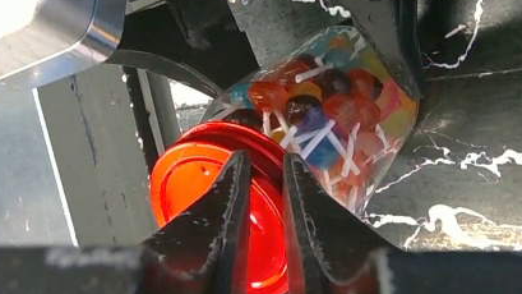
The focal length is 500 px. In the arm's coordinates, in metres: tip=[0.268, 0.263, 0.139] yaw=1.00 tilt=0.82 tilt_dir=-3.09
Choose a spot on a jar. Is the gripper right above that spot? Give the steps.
Jar: pixel (328, 105)
Spot straight below the gripper: (308, 140)
Gap right in the image: about -0.005 m (measured parallel to the ground, though from here the point appears right of the landing spot)
Gap up in the image: about 0.006 m
Image right, in the arm's axes = (cos(yaw), sin(yaw)) = (cos(1.00), sin(1.00)) = (0.540, 0.841)
Image up, in the arm's axes = (-sin(yaw), cos(yaw)) = (-0.841, 0.540)
Move = gap right * image right + gap up * image up = -0.005 * (0.540, 0.841) + 0.006 * (-0.841, 0.540) = (-0.008, -0.001) m
Goal = tip + move = (0.268, 0.263) + (-0.008, -0.001) = (0.260, 0.262) m
Distance to move = sqrt((-0.008)^2 + (-0.001)^2) = 0.008 m
Lined up (within 0.02 m)? 0.008 < 0.02, so yes
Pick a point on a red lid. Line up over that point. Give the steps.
Red lid: pixel (189, 166)
Spot straight below the gripper: (308, 140)
Gap right in the image: about -0.032 m
Gap up in the image: about -0.007 m
Image right, in the arm's axes = (cos(yaw), sin(yaw)) = (cos(1.00), sin(1.00)) = (0.540, 0.841)
Image up, in the arm's axes = (-sin(yaw), cos(yaw)) = (-0.841, 0.540)
Move = gap right * image right + gap up * image up = -0.032 * (0.540, 0.841) + (-0.007) * (-0.841, 0.540) = (-0.011, -0.031) m
Goal = tip + move = (0.268, 0.263) + (-0.011, -0.031) = (0.257, 0.232) m
Distance to move = sqrt((-0.011)^2 + (-0.031)^2) = 0.033 m
Lined up to begin with (within 0.02 m)? 0.033 >= 0.02, so no
